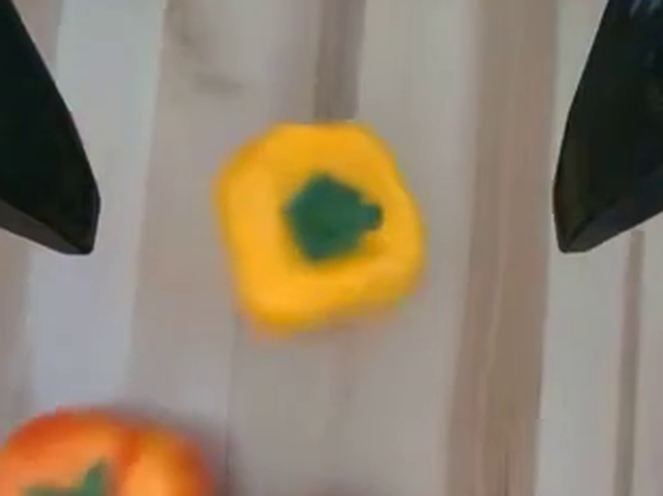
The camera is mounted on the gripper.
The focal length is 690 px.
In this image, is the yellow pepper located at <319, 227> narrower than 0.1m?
yes
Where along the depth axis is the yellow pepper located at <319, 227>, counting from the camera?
0.223m
